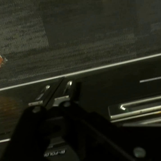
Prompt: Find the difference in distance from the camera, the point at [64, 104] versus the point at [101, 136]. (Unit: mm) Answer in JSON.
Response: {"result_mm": 37}

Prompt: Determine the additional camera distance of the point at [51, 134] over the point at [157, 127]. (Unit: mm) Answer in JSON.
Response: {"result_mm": 23}

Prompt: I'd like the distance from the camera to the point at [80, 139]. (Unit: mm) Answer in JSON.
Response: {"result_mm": 99}

